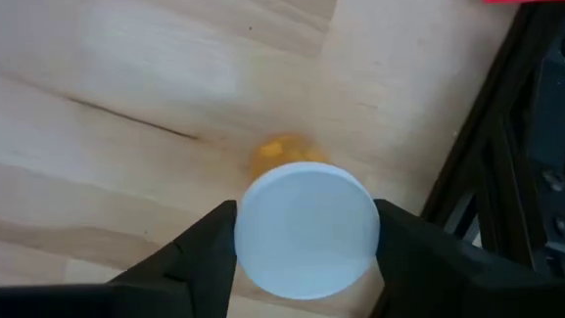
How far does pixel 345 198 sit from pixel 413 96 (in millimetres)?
83

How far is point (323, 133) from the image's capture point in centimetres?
15.9

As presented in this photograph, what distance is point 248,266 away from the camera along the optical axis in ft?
0.33

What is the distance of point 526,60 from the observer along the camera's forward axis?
0.441 ft

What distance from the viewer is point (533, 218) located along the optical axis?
0.11 metres

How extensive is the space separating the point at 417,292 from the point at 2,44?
0.627 feet

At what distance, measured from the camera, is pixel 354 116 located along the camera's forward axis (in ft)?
0.51

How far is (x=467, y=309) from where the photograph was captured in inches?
2.48

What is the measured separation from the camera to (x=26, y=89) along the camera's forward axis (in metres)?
0.15

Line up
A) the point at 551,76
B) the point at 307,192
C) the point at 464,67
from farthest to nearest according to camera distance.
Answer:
the point at 464,67 > the point at 551,76 > the point at 307,192

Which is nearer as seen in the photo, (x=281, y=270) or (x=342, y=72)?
(x=281, y=270)

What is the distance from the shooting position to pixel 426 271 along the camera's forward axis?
0.08 metres

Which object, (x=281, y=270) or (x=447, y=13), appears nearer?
(x=281, y=270)

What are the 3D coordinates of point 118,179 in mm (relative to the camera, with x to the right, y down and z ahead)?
(-84, 11, 163)

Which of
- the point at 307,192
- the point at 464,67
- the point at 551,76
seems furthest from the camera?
the point at 464,67

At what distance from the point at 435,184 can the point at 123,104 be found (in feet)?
0.53

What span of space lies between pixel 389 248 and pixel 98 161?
14.3cm

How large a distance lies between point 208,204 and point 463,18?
5.99 inches

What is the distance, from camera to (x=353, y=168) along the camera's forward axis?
0.541 ft

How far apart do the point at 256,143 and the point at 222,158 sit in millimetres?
19

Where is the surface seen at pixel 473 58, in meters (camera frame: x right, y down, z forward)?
(0.090, -0.047, 0.149)

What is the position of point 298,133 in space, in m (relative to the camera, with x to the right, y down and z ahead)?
(0.008, -0.013, 0.158)

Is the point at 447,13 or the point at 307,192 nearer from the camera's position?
the point at 307,192
